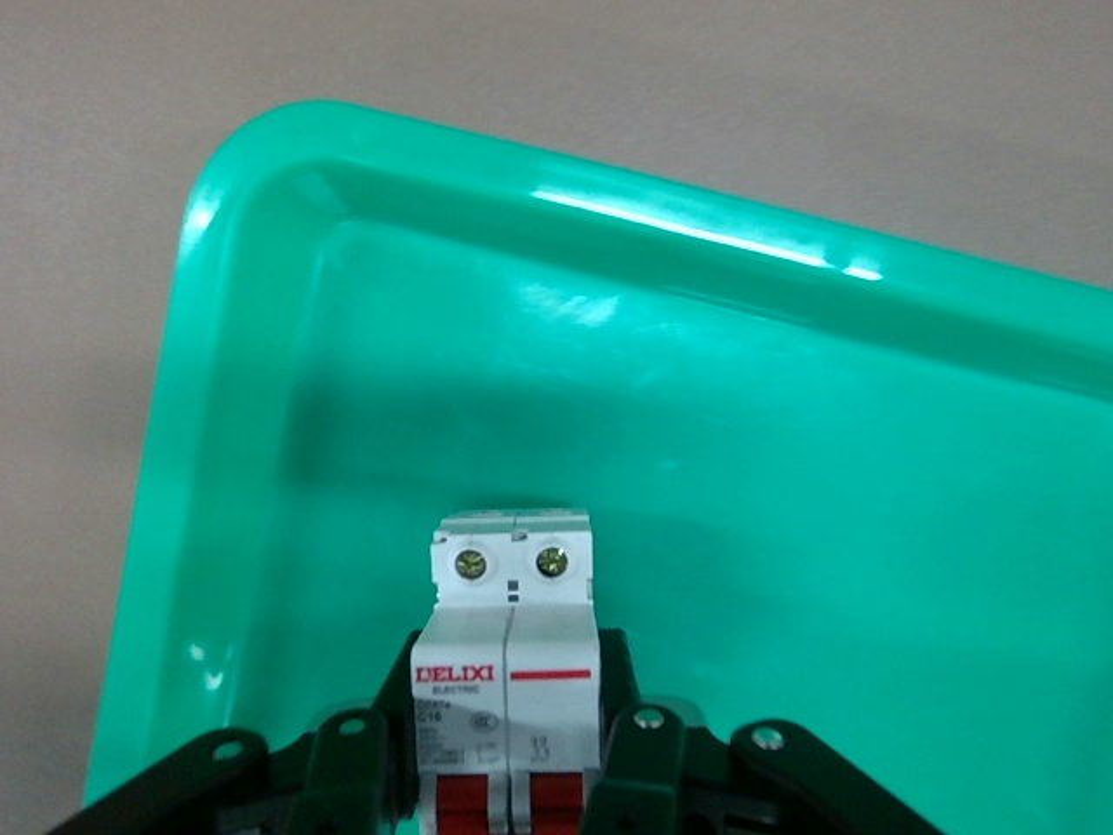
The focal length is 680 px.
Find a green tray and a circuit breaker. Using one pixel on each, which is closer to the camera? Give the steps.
Green tray: pixel (785, 521), depth ~ 20.2 cm
Circuit breaker: pixel (513, 661), depth ~ 12.9 cm
Depths: 12.9 < 20.2
Closer to the camera: circuit breaker
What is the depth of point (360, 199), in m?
0.18
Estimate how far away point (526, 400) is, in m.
0.20
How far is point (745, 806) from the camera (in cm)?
10.3
